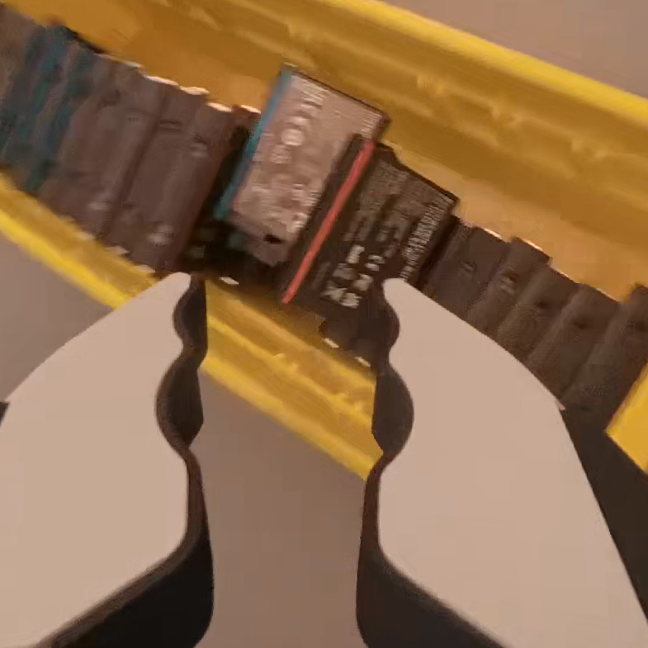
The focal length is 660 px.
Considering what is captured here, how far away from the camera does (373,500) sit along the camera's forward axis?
0.258 feet

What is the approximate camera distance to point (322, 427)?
17.2 cm

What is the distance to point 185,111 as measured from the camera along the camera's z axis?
213 millimetres

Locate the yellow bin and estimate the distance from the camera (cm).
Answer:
(486,92), 17.8 cm

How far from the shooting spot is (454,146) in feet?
0.757

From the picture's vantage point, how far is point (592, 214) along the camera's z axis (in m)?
0.221

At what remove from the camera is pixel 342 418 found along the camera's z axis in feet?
0.616
